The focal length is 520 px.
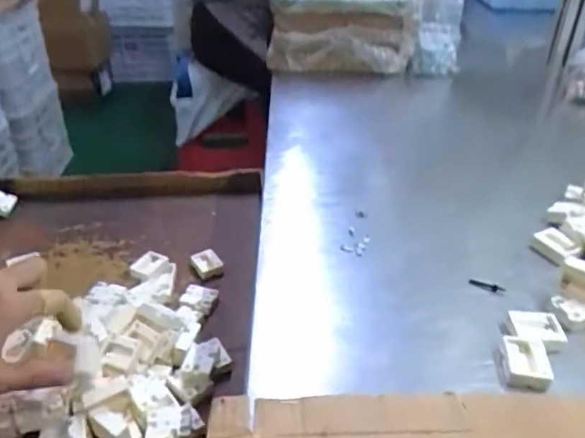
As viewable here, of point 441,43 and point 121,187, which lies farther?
point 441,43

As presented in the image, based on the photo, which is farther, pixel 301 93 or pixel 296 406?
pixel 301 93

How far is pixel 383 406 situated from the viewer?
0.332 metres

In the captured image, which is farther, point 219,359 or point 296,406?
point 219,359

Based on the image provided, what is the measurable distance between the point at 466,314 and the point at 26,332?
39.4cm

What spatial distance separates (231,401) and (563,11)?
0.908m

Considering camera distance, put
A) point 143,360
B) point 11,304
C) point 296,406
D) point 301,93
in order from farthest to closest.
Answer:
point 301,93, point 143,360, point 11,304, point 296,406

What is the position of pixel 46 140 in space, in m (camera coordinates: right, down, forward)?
(-0.968, -0.307, 2.060)

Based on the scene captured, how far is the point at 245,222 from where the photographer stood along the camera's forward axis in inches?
28.41

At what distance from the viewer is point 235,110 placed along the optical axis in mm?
2126

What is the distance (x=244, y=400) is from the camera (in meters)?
0.332

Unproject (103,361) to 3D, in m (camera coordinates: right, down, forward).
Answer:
(-0.171, 0.129, 0.476)

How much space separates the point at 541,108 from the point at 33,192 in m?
0.912

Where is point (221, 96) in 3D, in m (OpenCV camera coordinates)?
(-0.281, -0.487, 2.080)

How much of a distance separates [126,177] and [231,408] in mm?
532

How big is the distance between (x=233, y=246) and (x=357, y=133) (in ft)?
0.853

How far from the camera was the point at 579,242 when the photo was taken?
0.476 metres

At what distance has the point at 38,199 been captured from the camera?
0.791 meters

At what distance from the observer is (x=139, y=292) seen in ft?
1.777

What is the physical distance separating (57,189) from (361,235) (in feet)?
1.752

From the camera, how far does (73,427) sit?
1.383 ft

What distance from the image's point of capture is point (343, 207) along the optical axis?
55.2cm

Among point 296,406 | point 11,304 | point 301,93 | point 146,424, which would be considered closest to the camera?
point 296,406
